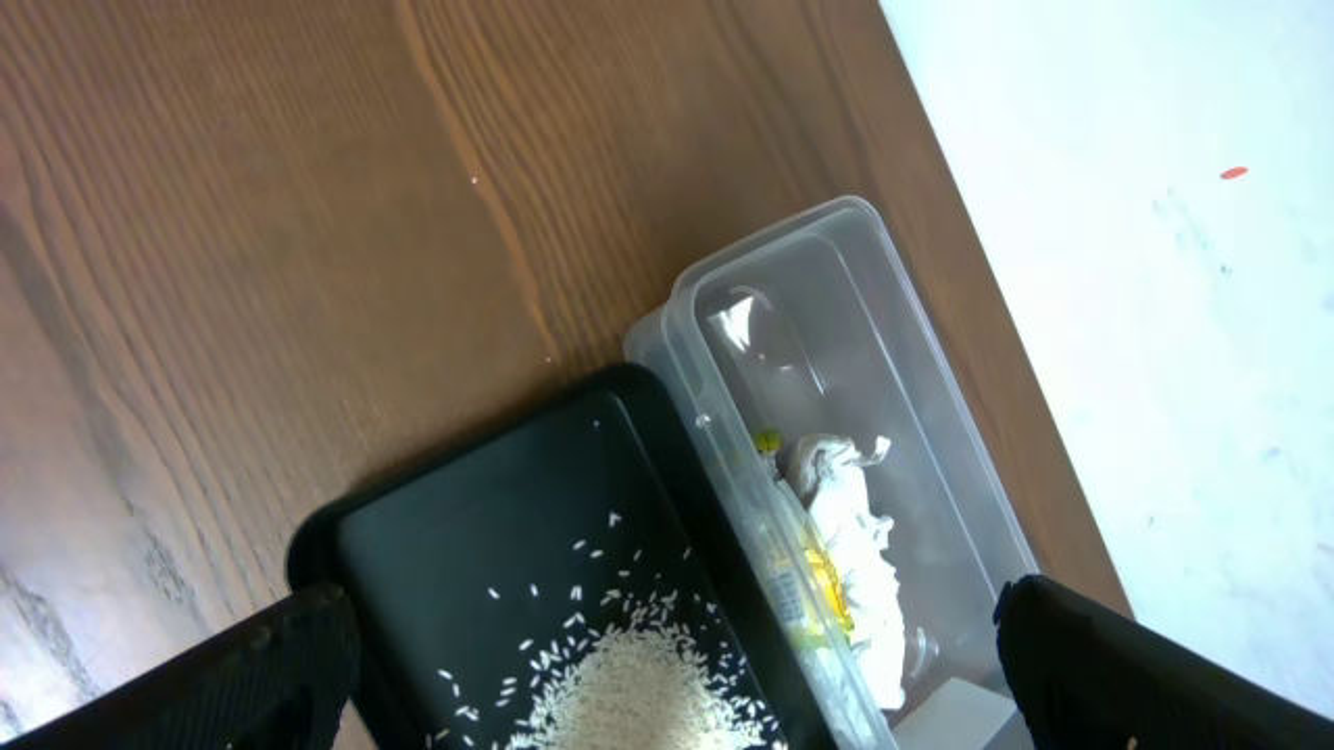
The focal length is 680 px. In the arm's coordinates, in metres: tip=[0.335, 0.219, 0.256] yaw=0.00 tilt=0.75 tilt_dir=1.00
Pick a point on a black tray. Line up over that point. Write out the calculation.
Black tray: pixel (470, 528)
Where the gripper would land: (422, 518)
Offset right in the image ~ 0.023 m
Offset up in the image ~ -0.005 m
Image right, in the arm's axes = (cos(yaw), sin(yaw)) = (cos(0.00), sin(0.00)) = (1.000, 0.000)
Image up, in the arm's axes = (-sin(yaw), cos(yaw)) = (0.000, 1.000)
Move = offset right * image right + offset up * image up = 0.023 * (1.000, 0.000) + (-0.005) * (0.000, 1.000) = (0.023, -0.005) m
Goal = tip + move = (0.335, 0.219) + (0.023, -0.005) = (0.358, 0.214) m
Length of the move = sqrt(0.023**2 + (-0.005)**2) = 0.024 m
Lined up already (within 0.02 m)? 0.024 >= 0.02, so no
